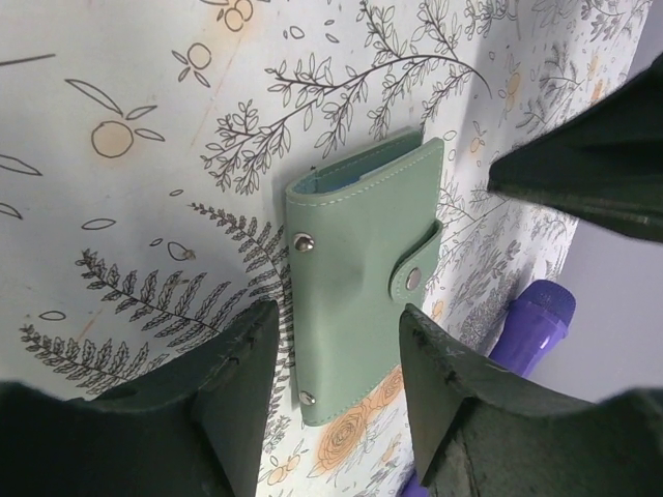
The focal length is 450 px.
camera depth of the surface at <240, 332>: 4.3 inches
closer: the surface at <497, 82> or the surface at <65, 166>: The surface at <65, 166>
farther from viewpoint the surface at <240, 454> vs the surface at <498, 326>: The surface at <498, 326>
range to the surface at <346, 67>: 5.5 inches
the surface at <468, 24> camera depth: 7.1 inches
